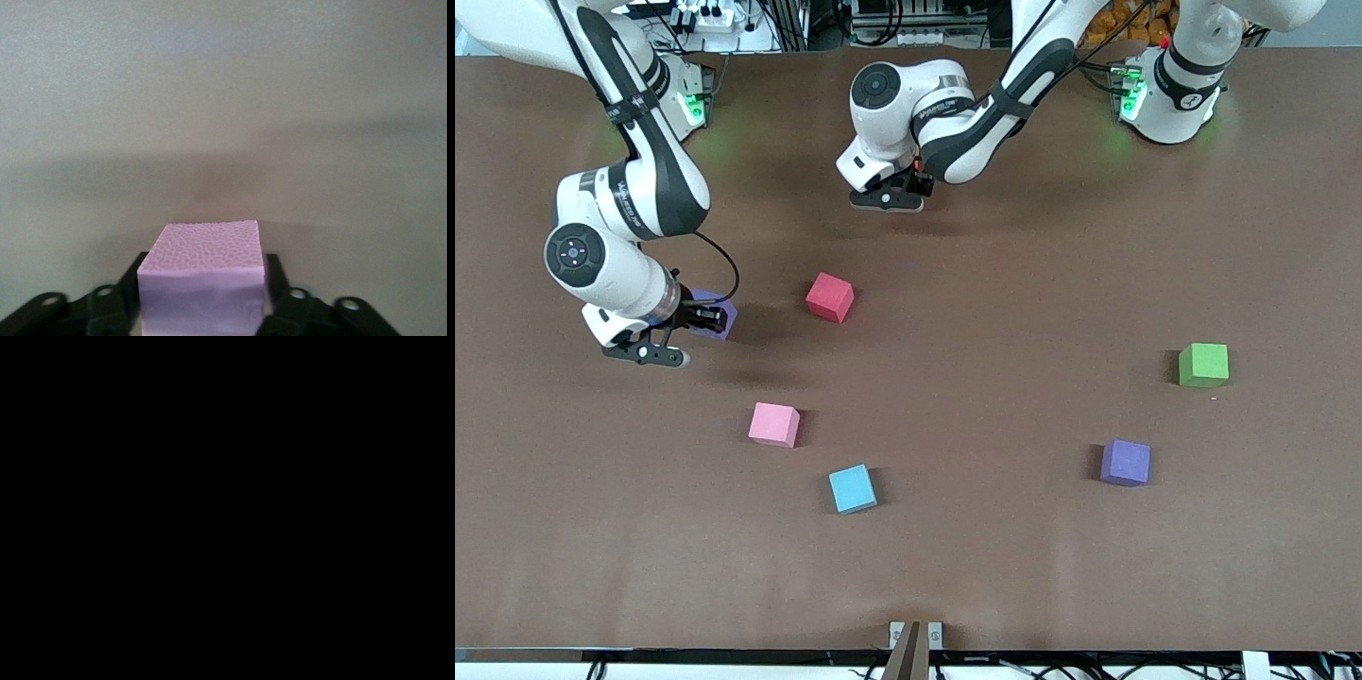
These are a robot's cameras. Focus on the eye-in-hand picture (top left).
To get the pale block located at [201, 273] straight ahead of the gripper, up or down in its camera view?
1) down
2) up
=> 2
